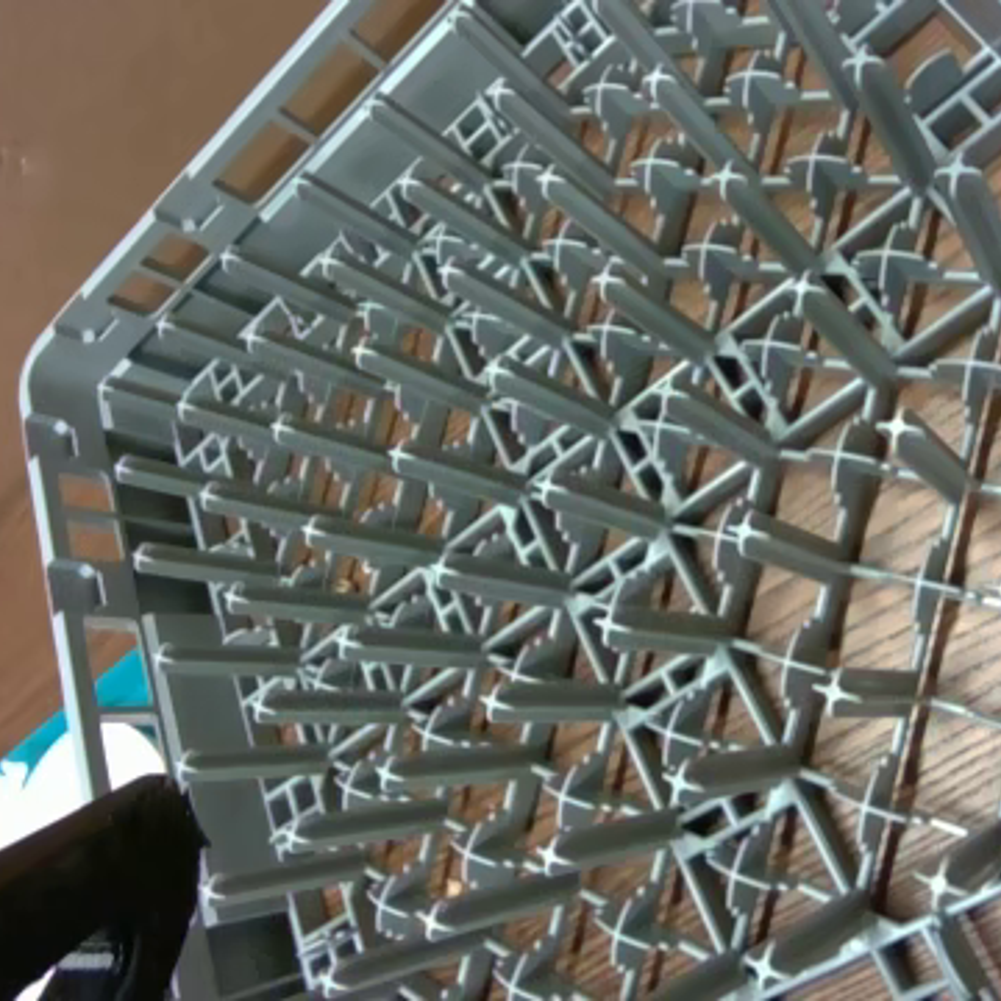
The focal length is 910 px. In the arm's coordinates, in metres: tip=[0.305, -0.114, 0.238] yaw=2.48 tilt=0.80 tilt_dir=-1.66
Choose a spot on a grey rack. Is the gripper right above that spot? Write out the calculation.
Grey rack: at (399, 365)
Going straight down, the gripper lands at: (976, 742)
Gap right in the image ≈ -0.235 m
Gap up in the image ≈ 0.163 m
Image right, in the arm's axes = (cos(yaw), sin(yaw)) = (cos(2.48), sin(2.48)) = (-0.789, 0.614)
Image up, in the arm's axes = (-sin(yaw), cos(yaw)) = (-0.614, -0.789)
Move = gap right × image right + gap up × image up = -0.235 × (-0.789, 0.614) + 0.163 × (-0.614, -0.789) = (0.085, -0.273) m
New position = tip + move = (0.305, -0.114) + (0.085, -0.273) = (0.390, -0.387) m
Distance to move = √(0.085² + (-0.273)²) = 0.286 m
Lined up (within 0.02 m)? 0.286 ≥ 0.02, so no
